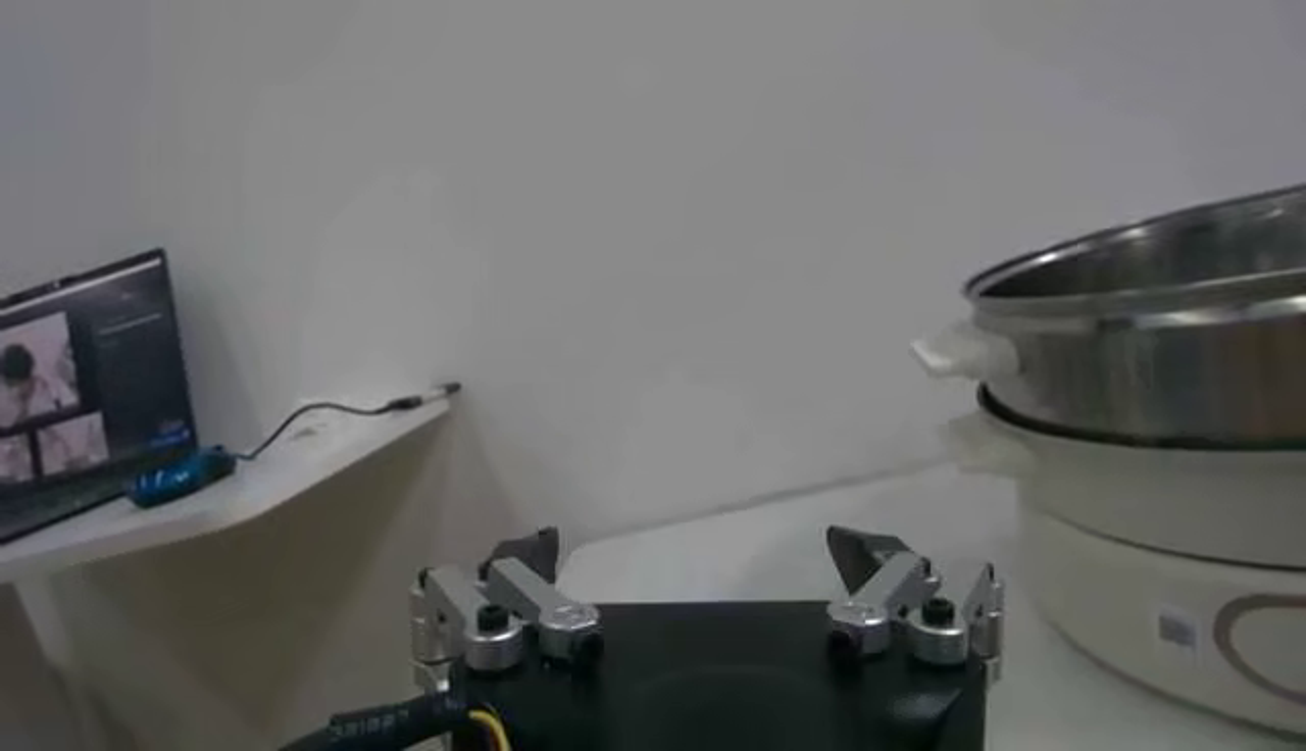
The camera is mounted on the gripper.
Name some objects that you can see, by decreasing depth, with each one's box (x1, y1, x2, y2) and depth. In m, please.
- black laptop: [0, 249, 198, 543]; 0.806 m
- blue computer mouse: [127, 445, 237, 508]; 0.573 m
- white electric steamer pot: [912, 188, 1306, 735]; 0.298 m

